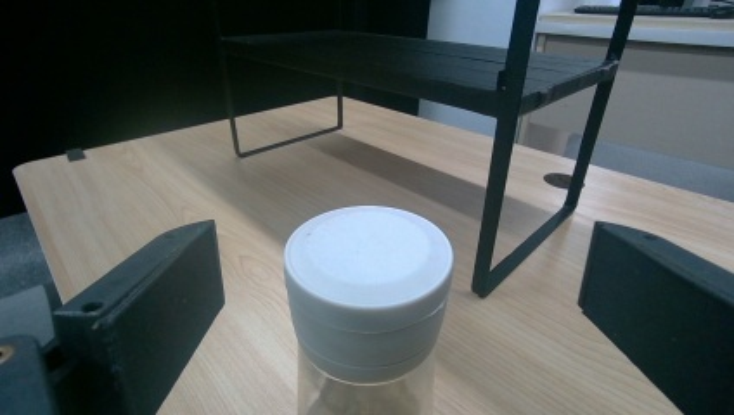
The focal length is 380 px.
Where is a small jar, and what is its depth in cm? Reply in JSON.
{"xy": [367, 293], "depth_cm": 12.0}
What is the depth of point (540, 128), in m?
1.693
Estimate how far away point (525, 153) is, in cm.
63.2
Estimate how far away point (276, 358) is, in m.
0.273
